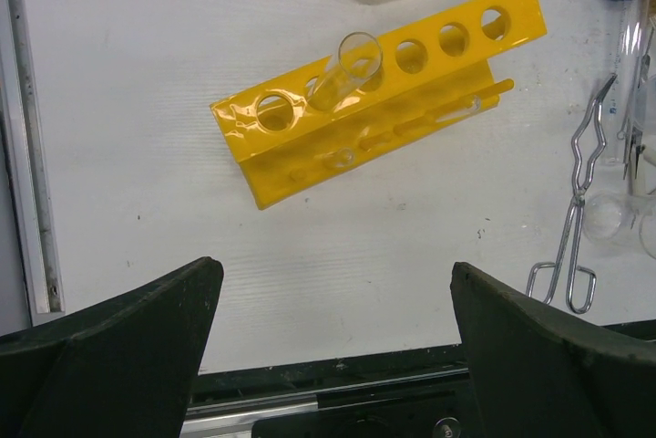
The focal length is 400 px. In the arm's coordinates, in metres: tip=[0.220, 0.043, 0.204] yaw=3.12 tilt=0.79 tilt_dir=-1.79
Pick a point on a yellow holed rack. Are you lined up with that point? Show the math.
Yellow holed rack: at (351, 136)
Going straight down, the gripper lands at: (299, 217)
Offset right in the image ≈ 0.044 m
Offset up in the image ≈ 0.069 m
Image right, in the arm's axes = (cos(yaw), sin(yaw)) = (cos(3.12), sin(3.12)) = (-1.000, 0.022)
Image up, in the arm's axes = (-sin(yaw), cos(yaw)) = (-0.022, -1.000)
Move = offset right × image right + offset up × image up = 0.044 × (-1.000, 0.022) + 0.069 × (-0.022, -1.000) = (-0.046, -0.068) m
Target = tip + move = (0.220, 0.043) + (-0.046, -0.068) = (0.174, -0.025) m
Length of the move = √((-0.046)² + (-0.068)²) = 0.082 m
Lined up (within 0.02 m)? 0.082 ≥ 0.02, so no
